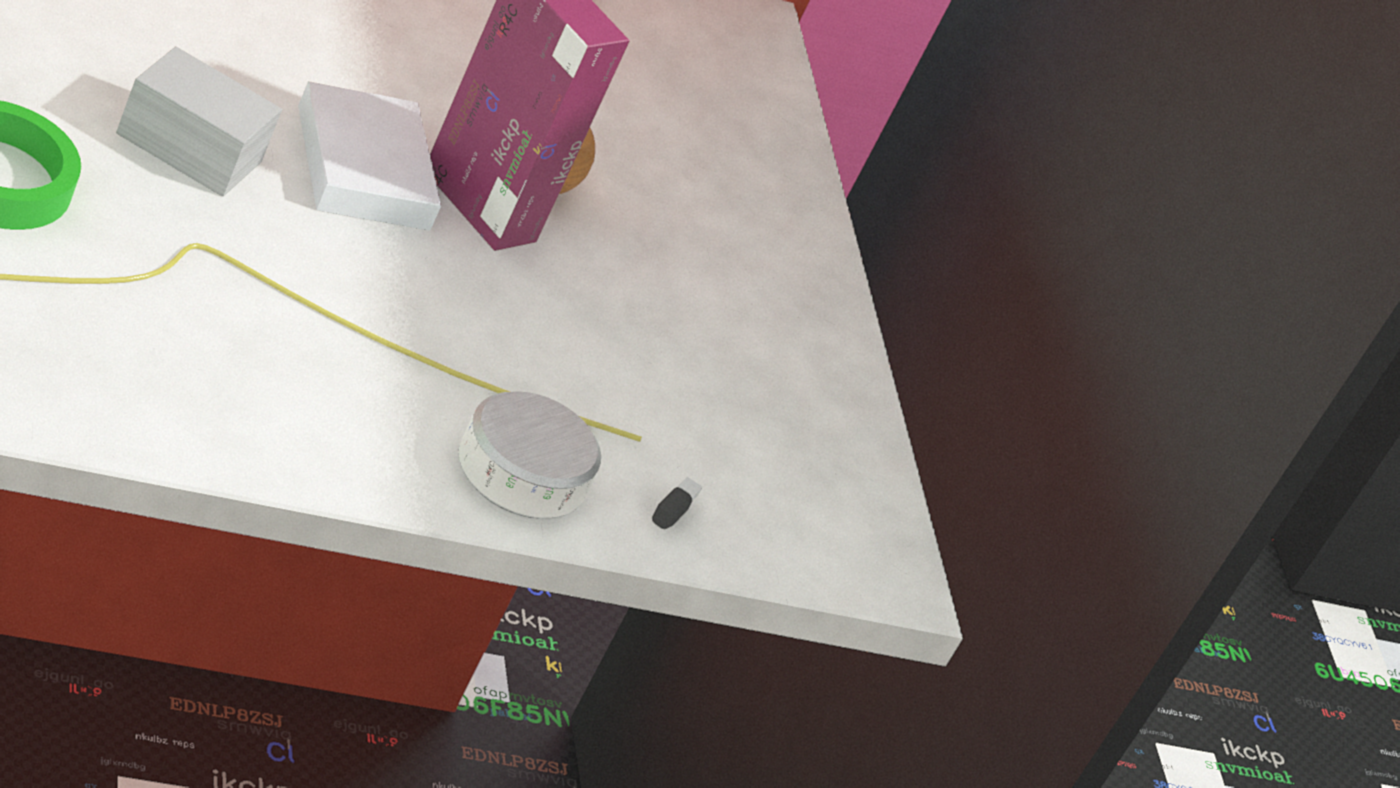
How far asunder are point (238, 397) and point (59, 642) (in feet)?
3.42

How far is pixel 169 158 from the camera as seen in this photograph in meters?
2.21

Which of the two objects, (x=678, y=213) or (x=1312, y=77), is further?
(x=678, y=213)

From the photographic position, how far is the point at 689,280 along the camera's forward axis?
2.34 meters

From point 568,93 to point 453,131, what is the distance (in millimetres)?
119

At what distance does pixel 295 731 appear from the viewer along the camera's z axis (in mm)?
3077

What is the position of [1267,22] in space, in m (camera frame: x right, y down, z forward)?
(0.373, -0.244, 2.226)

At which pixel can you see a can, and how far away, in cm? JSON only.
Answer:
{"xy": [529, 455], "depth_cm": 207.8}

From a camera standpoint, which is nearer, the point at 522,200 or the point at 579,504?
the point at 579,504

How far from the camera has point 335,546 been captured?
2040mm

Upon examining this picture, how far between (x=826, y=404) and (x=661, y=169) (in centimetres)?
24.3

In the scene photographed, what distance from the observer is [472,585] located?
306.5 cm

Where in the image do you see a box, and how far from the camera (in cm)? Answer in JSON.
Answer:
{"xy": [368, 156], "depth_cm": 226.5}

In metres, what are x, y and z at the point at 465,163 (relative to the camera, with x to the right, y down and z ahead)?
(-0.158, -0.155, 2.284)

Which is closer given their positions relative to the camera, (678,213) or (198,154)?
(198,154)

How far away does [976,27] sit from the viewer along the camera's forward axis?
2.66m

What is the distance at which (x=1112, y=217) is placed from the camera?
2.38 metres

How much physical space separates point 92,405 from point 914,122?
93.2 centimetres

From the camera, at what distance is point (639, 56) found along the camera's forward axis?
2532 millimetres
